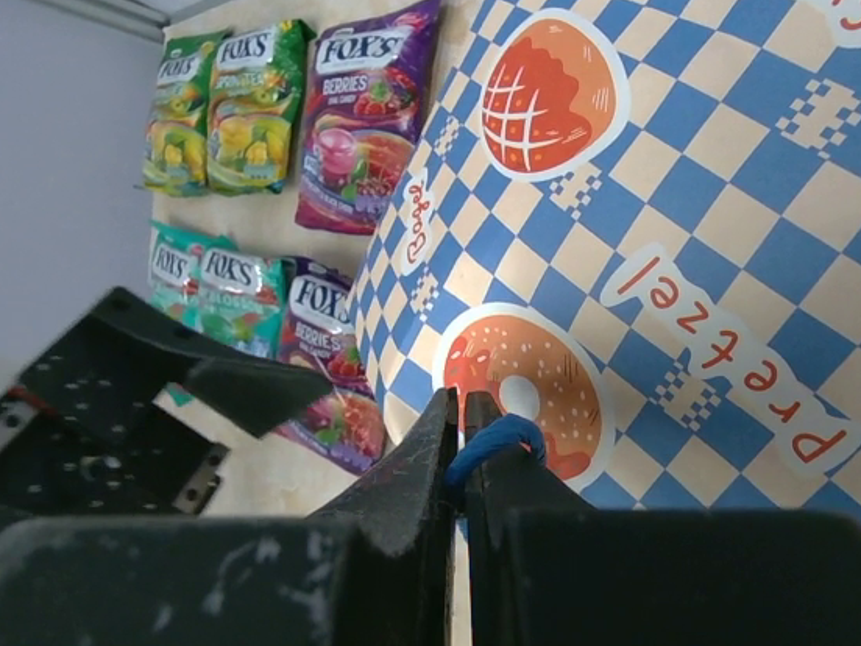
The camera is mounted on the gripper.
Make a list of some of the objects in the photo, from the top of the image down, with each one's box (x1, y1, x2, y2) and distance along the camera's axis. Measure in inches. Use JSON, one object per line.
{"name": "green candy bag", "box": [207, 20, 310, 195], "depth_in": 20.4}
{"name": "green candy bag", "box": [142, 31, 228, 197], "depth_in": 23.7}

